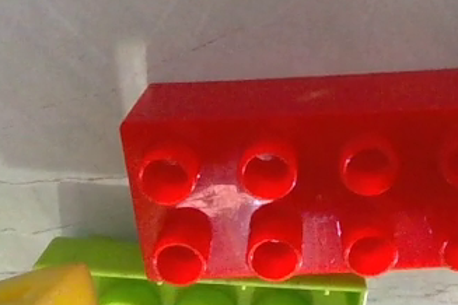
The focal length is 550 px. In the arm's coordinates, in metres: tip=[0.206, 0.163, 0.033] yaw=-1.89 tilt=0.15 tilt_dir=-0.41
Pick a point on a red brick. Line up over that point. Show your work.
Red brick: at (317, 175)
Where the gripper would land: (314, 275)
Offset right in the image ≈ 0.001 m
Offset up in the image ≈ 0.020 m
Image right, in the arm's axes = (cos(yaw), sin(yaw)) = (cos(-1.89), sin(-1.89)) = (-0.314, -0.949)
Image up, in the arm's axes = (-sin(yaw), cos(yaw)) = (0.949, -0.314)
Move = offset right · image right + offset up · image up = 0.001 · (-0.314, -0.949) + 0.020 · (0.949, -0.314) = (0.019, -0.007) m
Target = tip + move = (0.206, 0.163) + (0.019, -0.007) = (0.225, 0.156) m
Distance to move = √(0.019² + (-0.007)²) = 0.02025 m
Lined up before the move (within 0.02 m)? 0.02025 ≥ 0.02, so no
